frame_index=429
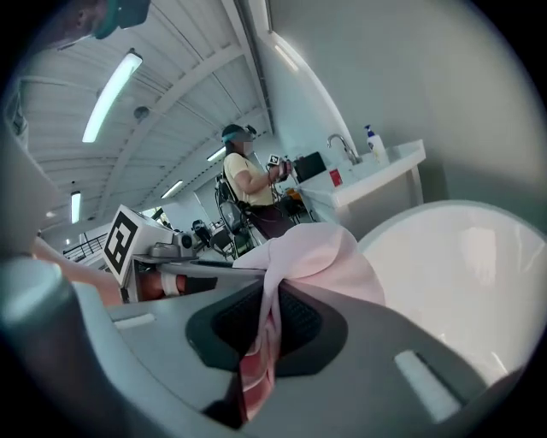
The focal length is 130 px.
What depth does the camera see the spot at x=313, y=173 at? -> approximately 5.3 feet
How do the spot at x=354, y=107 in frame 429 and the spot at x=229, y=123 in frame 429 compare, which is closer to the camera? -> the spot at x=354, y=107 in frame 429
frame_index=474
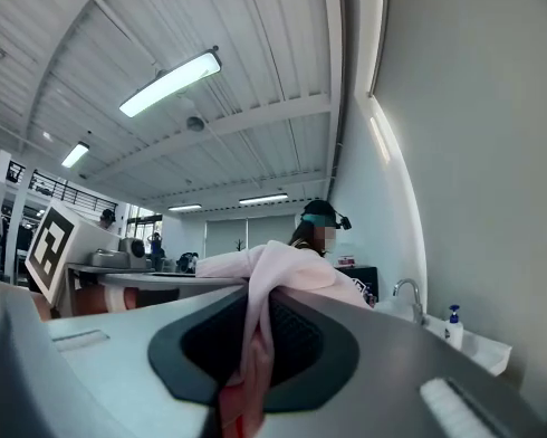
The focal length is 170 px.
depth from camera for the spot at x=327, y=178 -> approximately 11.3 feet
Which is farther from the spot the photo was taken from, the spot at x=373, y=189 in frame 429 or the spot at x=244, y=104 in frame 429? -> the spot at x=244, y=104 in frame 429
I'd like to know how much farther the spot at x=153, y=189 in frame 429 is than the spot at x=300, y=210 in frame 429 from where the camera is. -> approximately 5.1 feet
